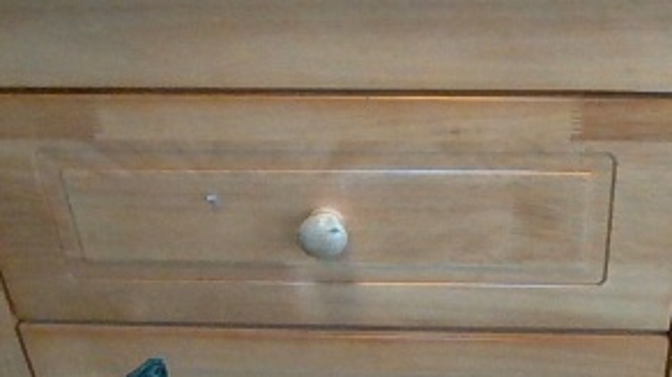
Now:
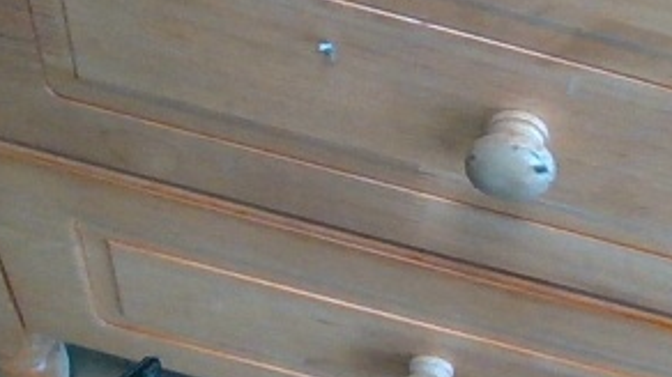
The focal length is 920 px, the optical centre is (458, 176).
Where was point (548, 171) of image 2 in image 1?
[340, 231]
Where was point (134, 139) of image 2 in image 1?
[122, 293]
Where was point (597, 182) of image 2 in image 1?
[381, 241]
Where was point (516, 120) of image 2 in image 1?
[320, 212]
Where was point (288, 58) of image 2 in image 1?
[195, 212]
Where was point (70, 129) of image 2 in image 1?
[84, 299]
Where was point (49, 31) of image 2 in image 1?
[66, 233]
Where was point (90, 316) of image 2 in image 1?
out of view
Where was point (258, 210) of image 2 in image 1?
[205, 326]
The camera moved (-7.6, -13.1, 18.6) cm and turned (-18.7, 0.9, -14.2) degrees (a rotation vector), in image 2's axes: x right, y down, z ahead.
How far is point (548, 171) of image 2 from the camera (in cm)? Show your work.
In image 1: (340, 231)
Lens distortion: small
Corrected for the turn = (340, 231) rotated by (18.7, -0.9, 14.2) degrees = (348, -107)
Parallax in y = -107 - 171 = -278 px
Pixels from centre = -107 - 176 = -283 px
Depth = (focal length * move down - pixels from centre * move ahead) / parallax = (920 * (-13.1) - (-283) * 18.6) / (-278) = (-12052 - (-5263.8)) / (-278) = -6788.2 / (-278) = 24.4 cm
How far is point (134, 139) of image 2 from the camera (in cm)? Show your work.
In image 1: (122, 293)
Lens distortion: small
Corrected for the turn = (122, 293) rotated by (18.7, -0.9, 14.2) degrees = (115, -99)
Parallax in y = -99 - 139 = -238 px
Pixels from centre = -99 - 176 = -275 px
Depth = (focal length * move down - pixels from centre * move ahead) / parallax = (920 * (-13.1) - (-275) * 18.6) / (-238) = (-12052 - (-5115)) / (-238) = -6937 / (-238) = 29.1 cm
